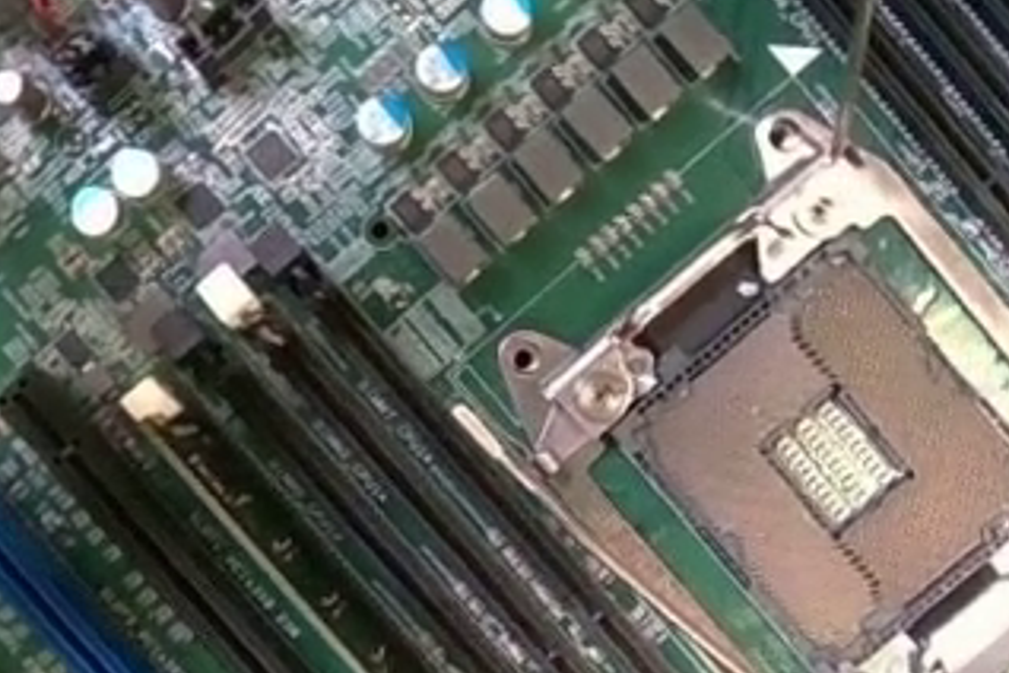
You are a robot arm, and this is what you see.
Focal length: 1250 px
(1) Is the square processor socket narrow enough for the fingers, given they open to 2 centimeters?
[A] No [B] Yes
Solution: [A] No
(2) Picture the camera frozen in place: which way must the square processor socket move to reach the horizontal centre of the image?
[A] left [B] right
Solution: [A] left
